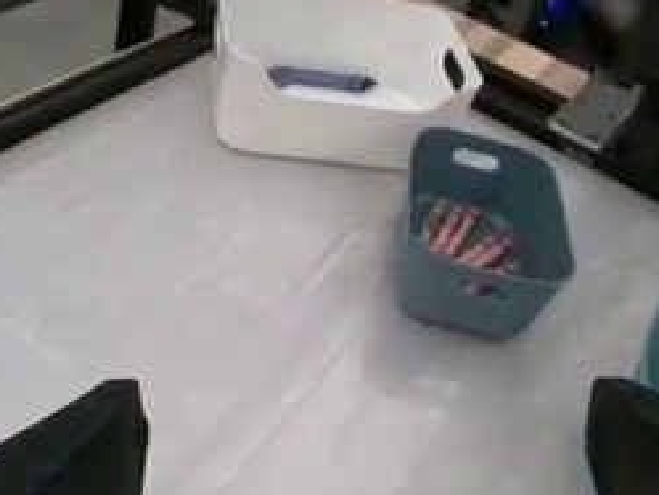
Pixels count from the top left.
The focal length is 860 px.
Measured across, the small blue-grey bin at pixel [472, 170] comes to 120 mm.
